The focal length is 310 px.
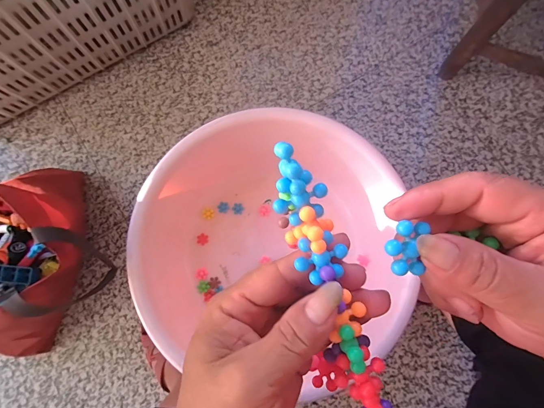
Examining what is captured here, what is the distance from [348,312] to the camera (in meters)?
0.156

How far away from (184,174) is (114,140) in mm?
277

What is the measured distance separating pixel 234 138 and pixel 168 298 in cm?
32.1

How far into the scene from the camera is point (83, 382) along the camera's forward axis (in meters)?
0.629

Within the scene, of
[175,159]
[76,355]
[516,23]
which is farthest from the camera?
[516,23]

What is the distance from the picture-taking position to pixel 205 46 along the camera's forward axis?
2.592ft

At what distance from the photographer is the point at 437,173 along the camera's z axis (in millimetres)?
715

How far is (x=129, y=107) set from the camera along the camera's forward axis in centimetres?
75.6

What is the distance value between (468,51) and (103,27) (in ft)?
2.531

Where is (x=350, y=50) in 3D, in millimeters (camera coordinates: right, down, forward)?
(195, -385, 790)

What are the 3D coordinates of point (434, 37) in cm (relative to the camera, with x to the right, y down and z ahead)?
(41.2, -42.1, 80.2)

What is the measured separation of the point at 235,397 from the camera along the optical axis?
0.418 ft

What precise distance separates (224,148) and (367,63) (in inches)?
17.67

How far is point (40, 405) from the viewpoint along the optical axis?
2.034ft

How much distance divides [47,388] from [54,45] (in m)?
0.708

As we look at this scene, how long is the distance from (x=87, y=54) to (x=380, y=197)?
2.301 ft

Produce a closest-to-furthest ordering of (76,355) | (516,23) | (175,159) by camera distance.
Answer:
(175,159), (76,355), (516,23)

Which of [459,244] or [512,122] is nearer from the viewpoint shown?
[459,244]

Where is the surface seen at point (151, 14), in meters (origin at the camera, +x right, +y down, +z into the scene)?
(-0.270, -0.423, 0.691)

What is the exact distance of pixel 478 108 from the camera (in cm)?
75.6

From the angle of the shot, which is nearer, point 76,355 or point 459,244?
point 459,244

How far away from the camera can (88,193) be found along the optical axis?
707 mm

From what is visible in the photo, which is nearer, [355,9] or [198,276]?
[198,276]
